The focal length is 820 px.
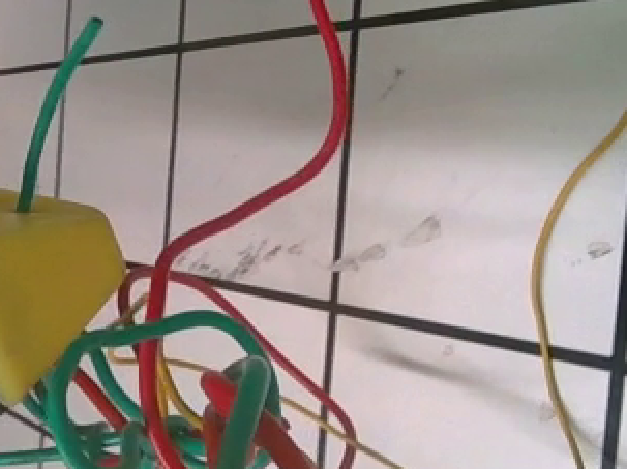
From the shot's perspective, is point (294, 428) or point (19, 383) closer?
point (19, 383)

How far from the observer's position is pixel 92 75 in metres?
0.405

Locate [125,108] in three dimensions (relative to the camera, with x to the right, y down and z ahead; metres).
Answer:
(-0.091, -0.061, 0.386)

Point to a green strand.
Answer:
(243, 436)

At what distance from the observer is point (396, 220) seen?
0.277 metres

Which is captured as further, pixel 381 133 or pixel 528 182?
pixel 381 133

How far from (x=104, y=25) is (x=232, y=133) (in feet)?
0.378

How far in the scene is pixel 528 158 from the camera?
24.6 cm

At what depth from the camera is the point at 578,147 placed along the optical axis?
0.774 feet

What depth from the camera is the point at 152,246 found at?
0.368 meters

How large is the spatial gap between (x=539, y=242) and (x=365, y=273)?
64mm

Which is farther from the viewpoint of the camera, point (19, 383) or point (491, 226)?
point (491, 226)

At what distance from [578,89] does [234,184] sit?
5.63 inches

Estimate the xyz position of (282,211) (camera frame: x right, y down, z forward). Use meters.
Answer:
(-0.013, -0.009, 0.313)

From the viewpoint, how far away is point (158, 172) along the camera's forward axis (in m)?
0.367

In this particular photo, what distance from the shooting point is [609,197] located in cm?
23.0

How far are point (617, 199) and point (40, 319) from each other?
155 millimetres

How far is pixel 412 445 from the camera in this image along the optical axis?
0.889 ft
